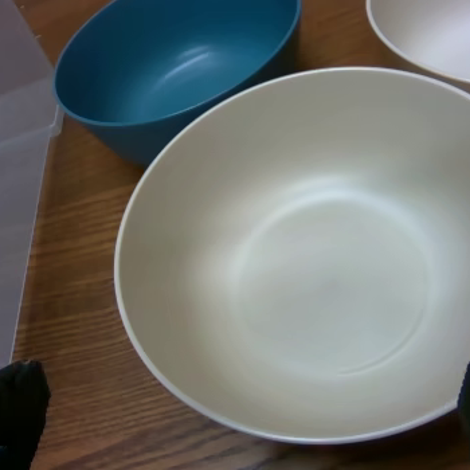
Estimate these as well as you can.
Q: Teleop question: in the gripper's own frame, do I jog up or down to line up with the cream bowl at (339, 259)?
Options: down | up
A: down
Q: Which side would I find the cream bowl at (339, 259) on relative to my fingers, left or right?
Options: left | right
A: right
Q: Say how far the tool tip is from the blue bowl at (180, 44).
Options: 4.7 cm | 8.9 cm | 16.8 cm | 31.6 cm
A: 31.6 cm
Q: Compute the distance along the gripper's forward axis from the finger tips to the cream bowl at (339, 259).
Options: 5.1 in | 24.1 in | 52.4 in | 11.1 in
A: 5.1 in
